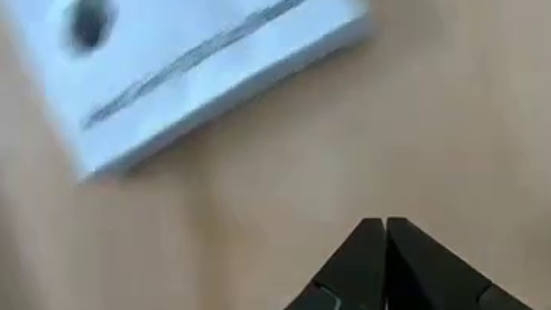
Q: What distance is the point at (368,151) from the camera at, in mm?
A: 138 mm
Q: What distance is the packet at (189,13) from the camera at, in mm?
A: 143 mm
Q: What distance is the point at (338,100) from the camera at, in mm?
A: 142 mm
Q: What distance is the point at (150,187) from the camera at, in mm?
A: 154 mm
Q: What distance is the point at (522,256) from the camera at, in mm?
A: 126 mm
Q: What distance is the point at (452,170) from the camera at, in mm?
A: 132 mm
